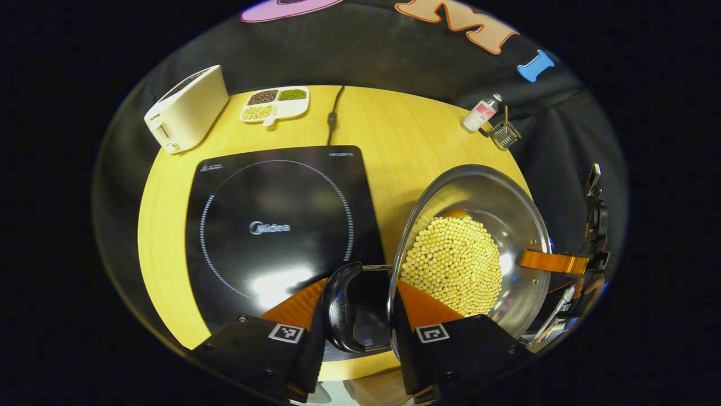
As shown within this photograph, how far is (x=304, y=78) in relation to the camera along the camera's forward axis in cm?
33.9

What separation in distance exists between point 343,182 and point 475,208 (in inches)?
6.98

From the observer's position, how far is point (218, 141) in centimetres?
26.0

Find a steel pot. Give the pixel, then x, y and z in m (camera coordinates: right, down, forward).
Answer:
[479,197], at (0.143, -0.012, 0.185)

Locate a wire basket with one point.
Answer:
(505, 135)

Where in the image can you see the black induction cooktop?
[270, 225]

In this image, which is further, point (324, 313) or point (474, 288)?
point (474, 288)

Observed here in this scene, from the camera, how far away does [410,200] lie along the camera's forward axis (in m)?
0.301

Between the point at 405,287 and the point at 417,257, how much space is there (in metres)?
0.058

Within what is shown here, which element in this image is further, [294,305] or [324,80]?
[324,80]

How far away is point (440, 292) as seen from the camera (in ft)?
0.513

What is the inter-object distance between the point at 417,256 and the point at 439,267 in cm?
3.0

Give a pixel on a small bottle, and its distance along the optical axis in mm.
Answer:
(480, 114), 355 mm

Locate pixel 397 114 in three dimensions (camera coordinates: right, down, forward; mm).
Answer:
(90, -261, 388)

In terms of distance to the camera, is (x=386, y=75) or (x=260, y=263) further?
(x=386, y=75)

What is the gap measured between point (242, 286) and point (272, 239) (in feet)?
0.252

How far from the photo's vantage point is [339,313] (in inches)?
3.65

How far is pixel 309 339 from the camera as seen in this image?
0.060 meters

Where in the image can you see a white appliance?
[186, 107]

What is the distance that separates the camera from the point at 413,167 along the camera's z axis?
331 mm

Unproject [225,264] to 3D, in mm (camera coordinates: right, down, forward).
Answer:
(-161, 78, 158)

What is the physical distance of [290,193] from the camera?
0.686ft
